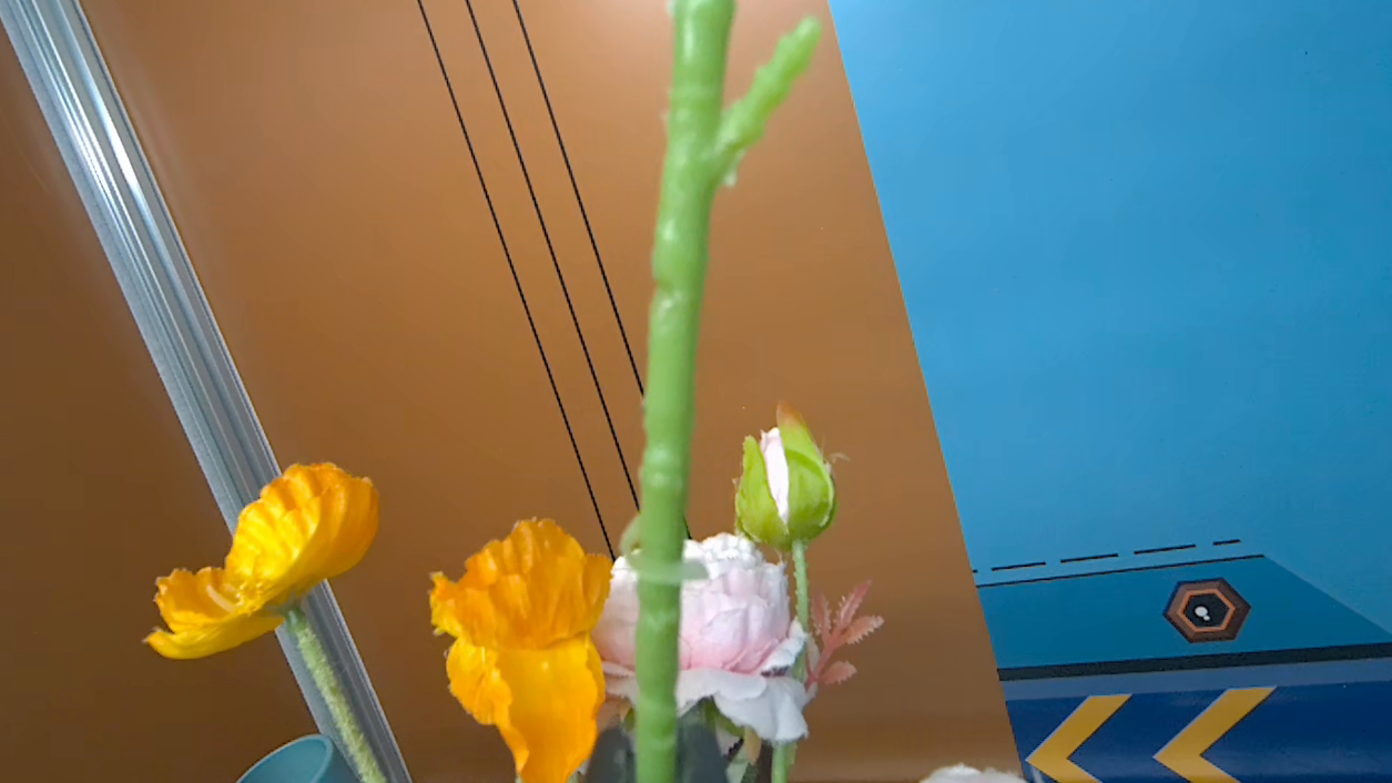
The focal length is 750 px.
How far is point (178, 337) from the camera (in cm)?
67.4
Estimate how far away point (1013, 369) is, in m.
0.486
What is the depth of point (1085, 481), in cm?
49.1
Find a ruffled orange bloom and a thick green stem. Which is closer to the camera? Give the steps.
Ruffled orange bloom: at (515, 616), depth ≈ 14.1 cm
Thick green stem: at (301, 629), depth ≈ 17.0 cm
Comparison: 14.1 < 17.0
Closer: ruffled orange bloom
